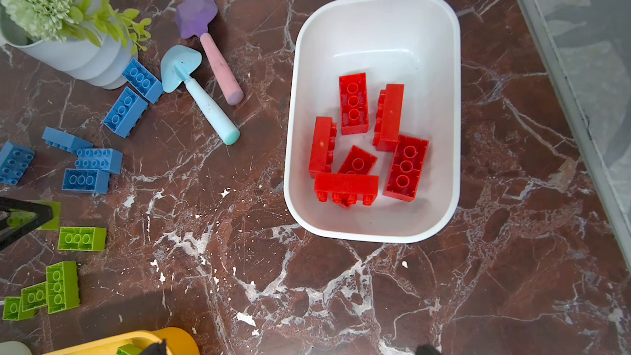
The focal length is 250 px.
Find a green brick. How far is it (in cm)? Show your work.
Pixel: (76, 239)
Endpoints: (59, 237), (105, 239)
Size in pixels = sqrt((105 - 59)**2 + (239 - 237)**2) = 46 px
Physical size ~ 6.8 cm
Distance from the camera = focal length * physical size / size in pixels = 250 * 6.8 / 46 = 37.0 cm
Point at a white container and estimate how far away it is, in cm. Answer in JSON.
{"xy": [388, 36], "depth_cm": 30.2}
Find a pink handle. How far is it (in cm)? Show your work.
Pixel: (232, 92)
Endpoints: (203, 34), (238, 103)
Size in pixels = sqrt((238 - 203)**2 + (103 - 34)**2) = 77 px
Physical size ~ 10.8 cm
Distance from the camera = focal length * physical size / size in pixels = 250 * 10.8 / 77 = 35.1 cm
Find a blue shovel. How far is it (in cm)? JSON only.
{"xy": [180, 59], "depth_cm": 36.2}
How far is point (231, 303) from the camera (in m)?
0.33
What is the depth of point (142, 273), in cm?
36.0
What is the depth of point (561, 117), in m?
0.27
